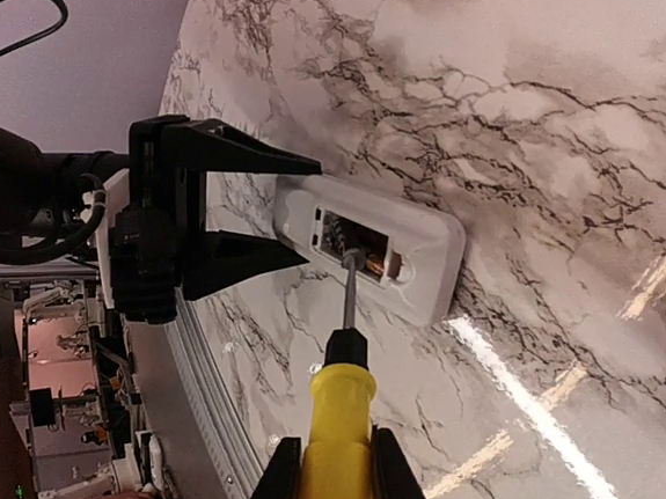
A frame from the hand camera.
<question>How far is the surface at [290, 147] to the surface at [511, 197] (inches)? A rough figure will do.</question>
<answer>7 in.</answer>
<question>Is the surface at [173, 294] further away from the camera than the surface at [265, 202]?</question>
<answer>Nope.</answer>
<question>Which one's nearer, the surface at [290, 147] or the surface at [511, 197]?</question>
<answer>The surface at [511, 197].</answer>
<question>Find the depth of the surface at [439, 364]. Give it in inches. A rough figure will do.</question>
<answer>7 in.</answer>
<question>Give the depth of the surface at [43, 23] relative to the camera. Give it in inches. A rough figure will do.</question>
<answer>18 in.</answer>
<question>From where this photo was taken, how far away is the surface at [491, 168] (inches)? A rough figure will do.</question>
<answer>6 in.</answer>
